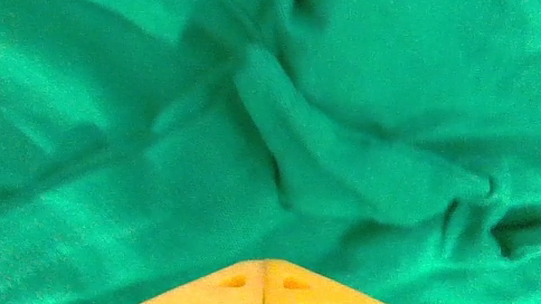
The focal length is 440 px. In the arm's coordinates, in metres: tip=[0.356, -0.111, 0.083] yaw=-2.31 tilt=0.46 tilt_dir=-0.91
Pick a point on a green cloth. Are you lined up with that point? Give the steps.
Green cloth: pixel (163, 86)
Spot straight below the gripper: (248, 227)
Error right in the image ≈ -0.029 m
Error up in the image ≈ 0.048 m
Image right, in the arm's axes = (cos(yaw), sin(yaw)) = (cos(-2.31), sin(-2.31)) = (-0.674, -0.739)
Image up, in the arm's axes = (-sin(yaw), cos(yaw)) = (0.739, -0.674)
Move = error right × image right + error up × image up = -0.029 × (-0.674, -0.739) + 0.048 × (0.739, -0.674) = (0.055, -0.011) m
Goal = tip + move = (0.356, -0.111) + (0.055, -0.011) = (0.411, -0.122) m
Length of the move = √(0.055² + (-0.011)²) = 0.056 m
Lined up (within 0.02 m)? 0.056 ≥ 0.02, so no
